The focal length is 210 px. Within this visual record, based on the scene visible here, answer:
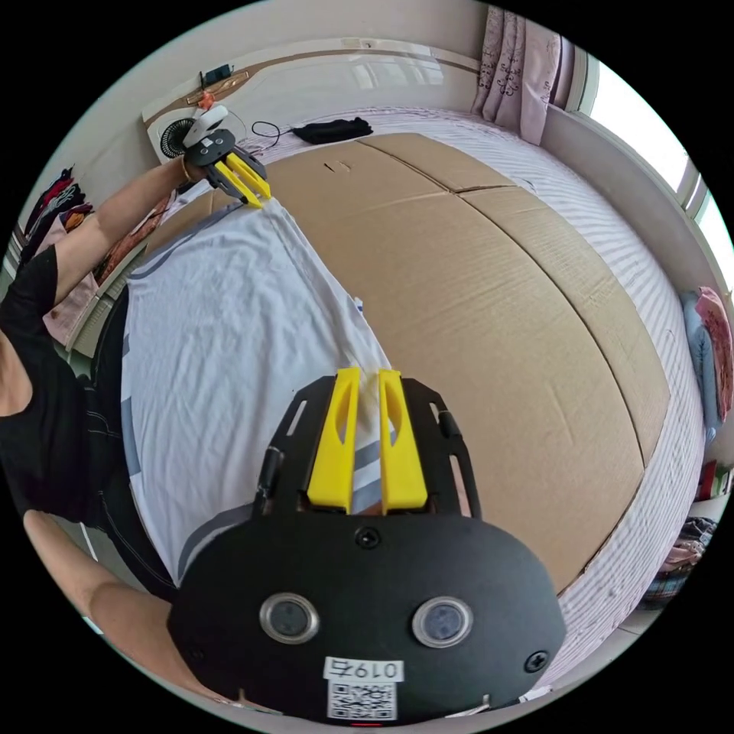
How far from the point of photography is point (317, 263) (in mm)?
406

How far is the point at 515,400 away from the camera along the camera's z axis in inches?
12.64

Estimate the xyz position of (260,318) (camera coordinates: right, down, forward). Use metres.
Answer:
(-0.200, -0.109, 0.370)

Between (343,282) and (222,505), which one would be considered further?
(343,282)

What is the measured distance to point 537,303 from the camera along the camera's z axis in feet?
1.249

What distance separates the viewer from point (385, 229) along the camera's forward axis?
1.510 ft

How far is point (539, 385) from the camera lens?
0.325 m

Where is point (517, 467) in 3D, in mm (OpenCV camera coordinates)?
(248, 149, 286)

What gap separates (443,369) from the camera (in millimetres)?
344

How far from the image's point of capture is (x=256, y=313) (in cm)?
37.3

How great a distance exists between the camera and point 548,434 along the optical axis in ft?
0.974

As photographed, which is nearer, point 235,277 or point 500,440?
point 500,440

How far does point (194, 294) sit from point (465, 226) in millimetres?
714

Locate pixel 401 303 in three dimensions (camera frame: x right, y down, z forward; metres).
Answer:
(0.066, -0.135, 0.387)

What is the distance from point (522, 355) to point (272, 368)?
17.77 inches

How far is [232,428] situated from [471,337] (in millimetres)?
444

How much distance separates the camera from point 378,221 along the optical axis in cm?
47.4

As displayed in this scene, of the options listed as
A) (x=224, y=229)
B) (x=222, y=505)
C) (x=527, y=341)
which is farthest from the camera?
(x=224, y=229)

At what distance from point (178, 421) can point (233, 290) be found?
0.970 ft

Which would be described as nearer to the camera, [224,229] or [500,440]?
[500,440]

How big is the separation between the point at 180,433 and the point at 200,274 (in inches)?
15.63

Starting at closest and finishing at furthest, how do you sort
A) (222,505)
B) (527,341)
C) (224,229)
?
(222,505)
(527,341)
(224,229)

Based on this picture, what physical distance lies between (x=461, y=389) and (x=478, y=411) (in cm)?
4.6
